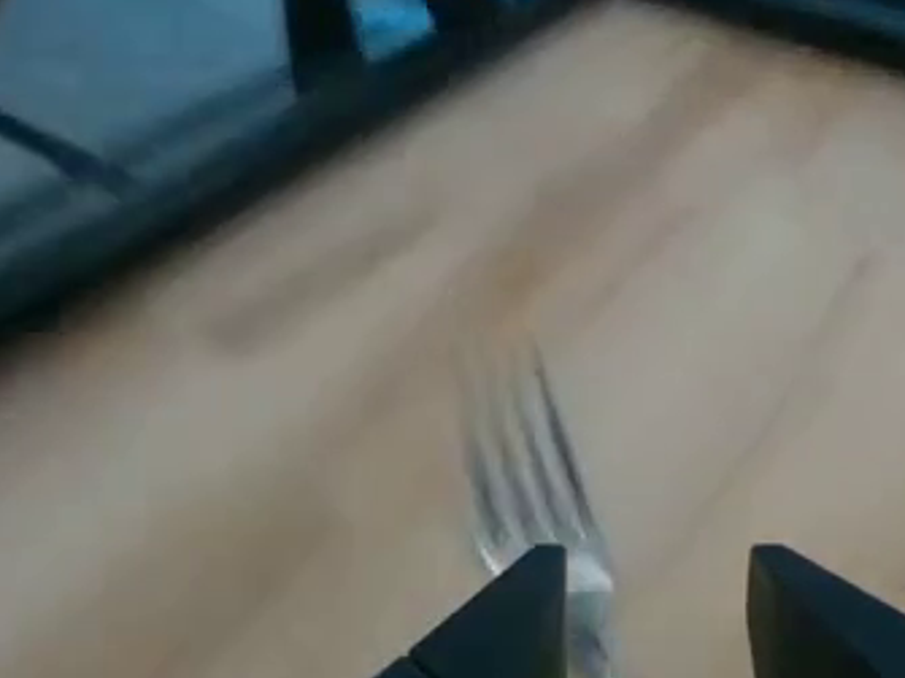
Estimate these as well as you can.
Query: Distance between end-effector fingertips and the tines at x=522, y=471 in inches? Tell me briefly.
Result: The tines at x=522, y=471 are 4.4 in away.
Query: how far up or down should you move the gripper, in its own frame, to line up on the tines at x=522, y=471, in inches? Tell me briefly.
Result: The gripper should go 1.1 in down.
